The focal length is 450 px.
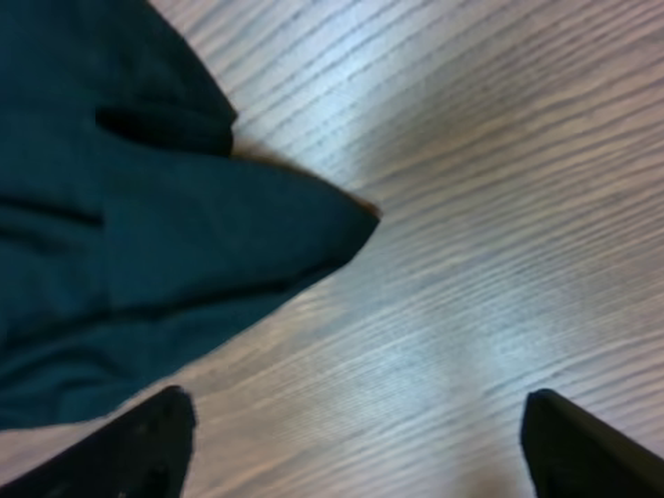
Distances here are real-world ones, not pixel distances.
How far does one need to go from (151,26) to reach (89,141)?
3.09 inches

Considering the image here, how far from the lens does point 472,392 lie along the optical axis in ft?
0.99

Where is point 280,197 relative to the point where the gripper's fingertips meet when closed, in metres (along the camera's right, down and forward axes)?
(-0.035, -0.065, 0.172)

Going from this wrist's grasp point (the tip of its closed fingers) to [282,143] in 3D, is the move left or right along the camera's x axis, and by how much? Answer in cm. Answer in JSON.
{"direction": "left", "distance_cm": 3.3}

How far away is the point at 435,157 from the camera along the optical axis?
0.25 m

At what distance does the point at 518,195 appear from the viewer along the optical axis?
0.818ft

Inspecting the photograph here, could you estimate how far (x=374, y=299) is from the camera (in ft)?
0.94

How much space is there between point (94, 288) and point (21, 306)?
61mm

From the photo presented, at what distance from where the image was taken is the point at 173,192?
0.28 meters

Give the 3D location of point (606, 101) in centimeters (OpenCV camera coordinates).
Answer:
(14.4, -7.7, 22.5)

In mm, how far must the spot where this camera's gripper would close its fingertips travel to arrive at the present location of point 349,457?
273

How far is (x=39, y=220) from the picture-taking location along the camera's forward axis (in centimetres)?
29.9

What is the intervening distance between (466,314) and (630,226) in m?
0.11

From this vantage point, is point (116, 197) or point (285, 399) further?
point (285, 399)

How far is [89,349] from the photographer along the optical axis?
0.33m

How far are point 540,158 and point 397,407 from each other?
0.625 feet

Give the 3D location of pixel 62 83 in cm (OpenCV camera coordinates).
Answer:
(-15.3, -9.5, 26.4)

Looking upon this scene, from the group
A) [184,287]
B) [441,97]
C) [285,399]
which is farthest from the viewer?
[285,399]

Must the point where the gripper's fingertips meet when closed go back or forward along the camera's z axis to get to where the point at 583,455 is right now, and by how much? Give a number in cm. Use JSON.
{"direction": "back", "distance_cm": 2.6}

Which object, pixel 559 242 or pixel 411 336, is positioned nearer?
pixel 559 242

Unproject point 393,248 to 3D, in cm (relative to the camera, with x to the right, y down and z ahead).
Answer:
(3.8, 0.0, 27.2)

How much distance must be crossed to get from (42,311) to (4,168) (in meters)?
0.10

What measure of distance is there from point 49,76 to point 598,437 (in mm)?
309

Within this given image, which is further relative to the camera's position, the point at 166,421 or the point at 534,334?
the point at 534,334

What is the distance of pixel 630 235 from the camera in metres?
0.25

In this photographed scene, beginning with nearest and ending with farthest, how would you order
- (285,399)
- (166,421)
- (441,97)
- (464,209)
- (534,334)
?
(166,421) → (441,97) → (464,209) → (534,334) → (285,399)

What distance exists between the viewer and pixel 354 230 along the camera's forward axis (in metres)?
0.27
